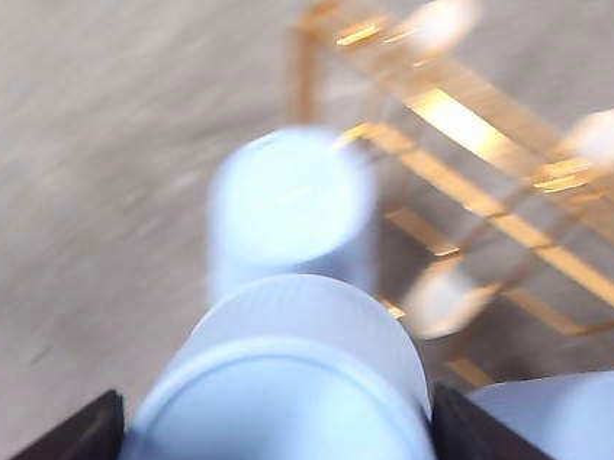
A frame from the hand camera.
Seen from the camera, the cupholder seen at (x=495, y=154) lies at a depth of 8.9 in.
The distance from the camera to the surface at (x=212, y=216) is 15.9 in.
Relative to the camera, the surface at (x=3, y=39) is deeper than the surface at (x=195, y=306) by 2.5 in.
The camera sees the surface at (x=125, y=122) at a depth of 16.8 in.
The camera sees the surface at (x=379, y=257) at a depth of 15.5 in.
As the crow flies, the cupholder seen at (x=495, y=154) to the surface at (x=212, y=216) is 8.5 in.
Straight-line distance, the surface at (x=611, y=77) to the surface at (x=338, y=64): 6.8 in.
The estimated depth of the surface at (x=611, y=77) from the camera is 17.0 in.
